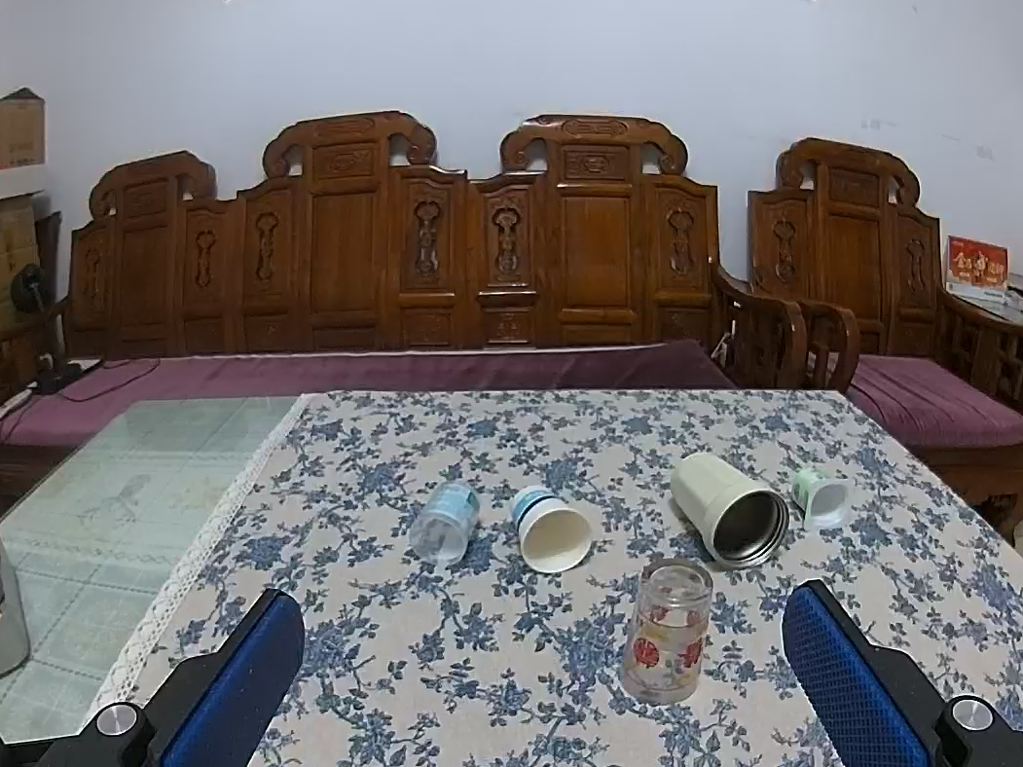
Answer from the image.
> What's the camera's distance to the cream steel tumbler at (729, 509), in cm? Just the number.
60.5
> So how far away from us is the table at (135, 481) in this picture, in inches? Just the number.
28.4
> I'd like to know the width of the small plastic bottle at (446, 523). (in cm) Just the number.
6.0
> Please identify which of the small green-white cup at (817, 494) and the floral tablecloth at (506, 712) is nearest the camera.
floral tablecloth
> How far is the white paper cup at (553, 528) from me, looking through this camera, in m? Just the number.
0.581
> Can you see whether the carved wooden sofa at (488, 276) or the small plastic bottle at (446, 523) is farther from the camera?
carved wooden sofa
